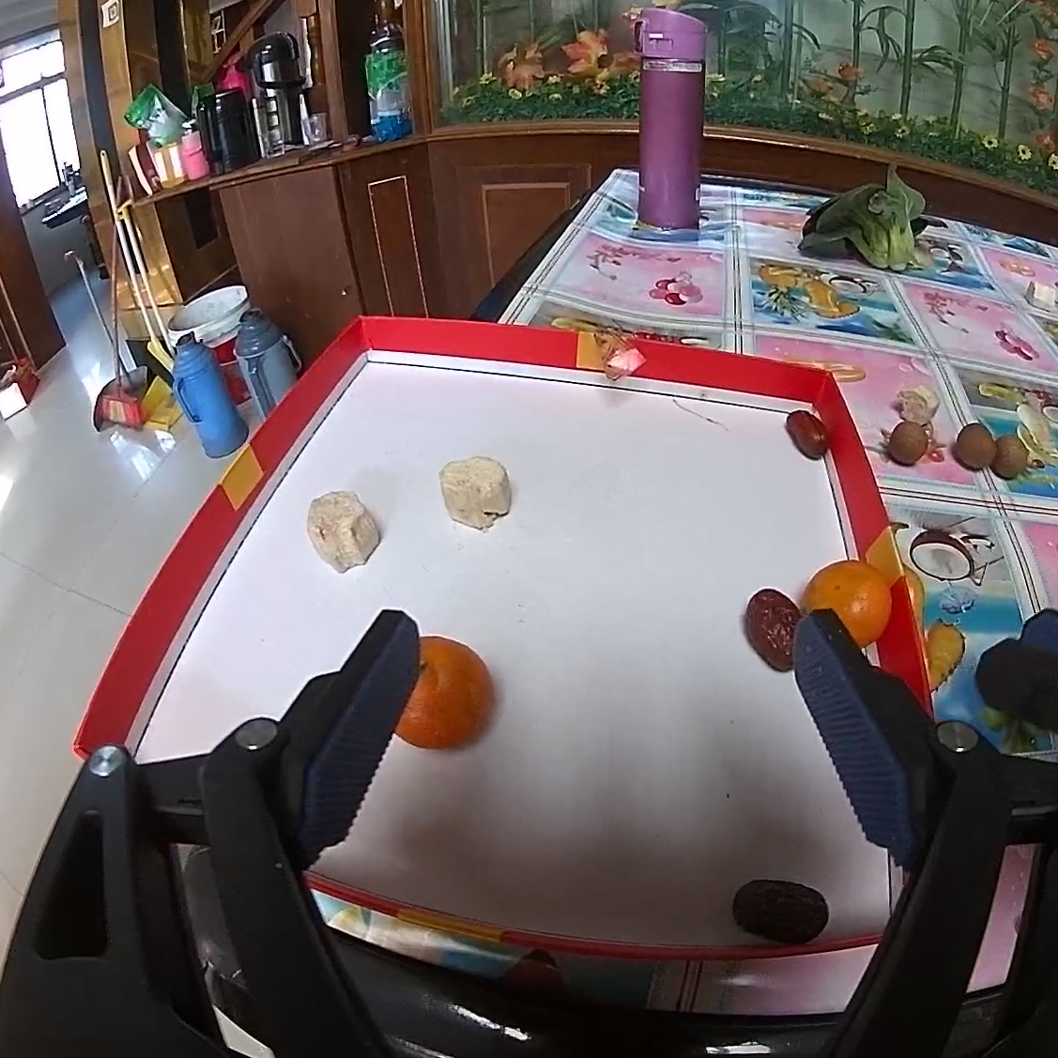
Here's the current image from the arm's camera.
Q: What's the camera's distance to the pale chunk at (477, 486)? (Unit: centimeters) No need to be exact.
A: 22 cm
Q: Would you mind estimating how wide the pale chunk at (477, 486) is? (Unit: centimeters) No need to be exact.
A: 3 cm
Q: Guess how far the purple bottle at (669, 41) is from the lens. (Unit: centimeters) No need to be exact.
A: 41 cm
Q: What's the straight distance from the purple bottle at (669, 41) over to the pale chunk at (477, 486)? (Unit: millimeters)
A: 451 mm
